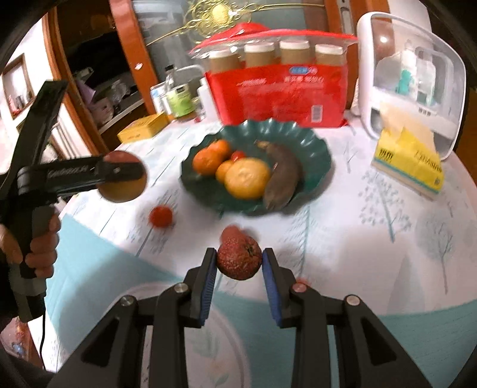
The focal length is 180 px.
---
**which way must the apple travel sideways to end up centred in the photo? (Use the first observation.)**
right

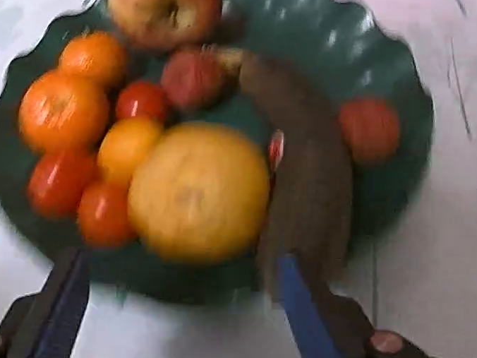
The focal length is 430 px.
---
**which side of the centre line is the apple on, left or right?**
left

